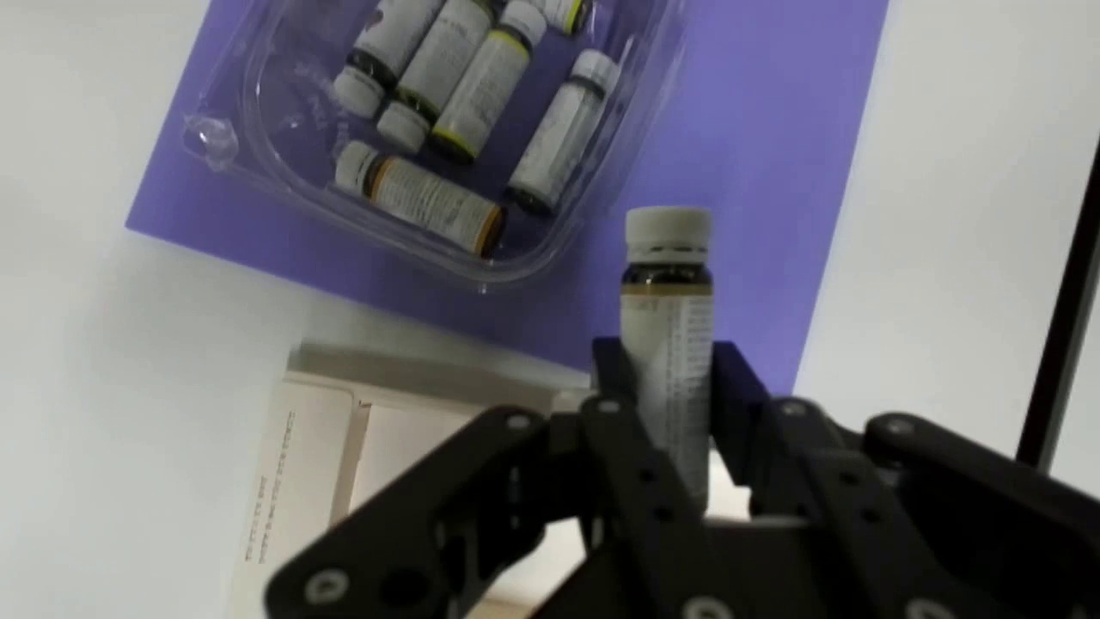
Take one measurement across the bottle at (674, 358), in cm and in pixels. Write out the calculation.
Physical size ~ 2.0 cm
Endpoints: (629, 357), (711, 359)
Size in pixels = sqrt((711 - 629)**2 + (359 - 357)**2) = 82 px
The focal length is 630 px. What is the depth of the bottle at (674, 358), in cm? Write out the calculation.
Distance from the camera = focal length * physical size / size in pixels = 630 * 2.0 / 82 = 15.4 cm
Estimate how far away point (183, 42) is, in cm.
31.0
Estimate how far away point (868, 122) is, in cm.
32.8
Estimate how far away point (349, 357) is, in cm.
30.0
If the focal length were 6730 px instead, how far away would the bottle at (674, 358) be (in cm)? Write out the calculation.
Distance from the camera = focal length * physical size / size in pixels = 6730 * 2.0 / 82 = 164.1 cm
